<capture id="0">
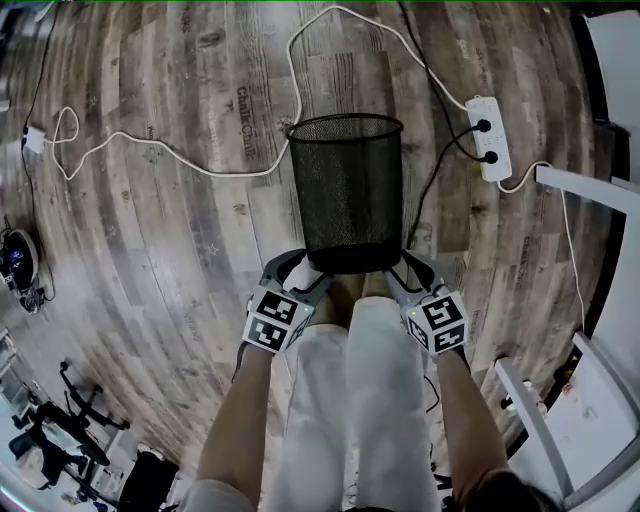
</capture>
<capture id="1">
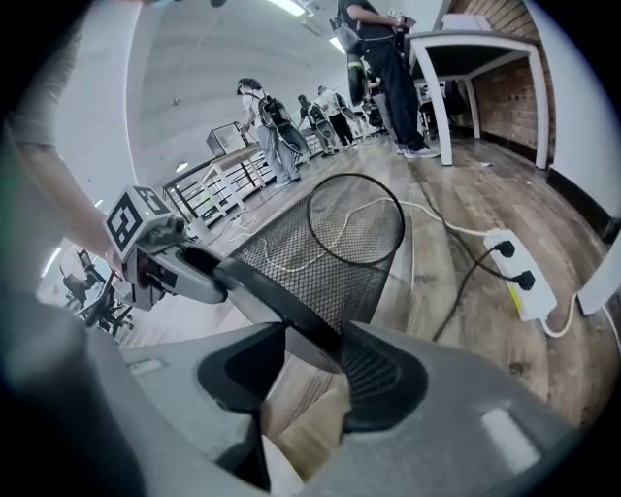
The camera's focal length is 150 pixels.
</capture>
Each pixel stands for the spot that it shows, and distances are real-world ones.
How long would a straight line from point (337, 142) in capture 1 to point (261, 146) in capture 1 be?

2.30 m

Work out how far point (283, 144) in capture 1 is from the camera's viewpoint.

1.70 m

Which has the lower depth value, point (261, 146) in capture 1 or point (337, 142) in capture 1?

point (261, 146) in capture 1

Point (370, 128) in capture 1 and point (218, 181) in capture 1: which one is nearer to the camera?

point (218, 181) in capture 1

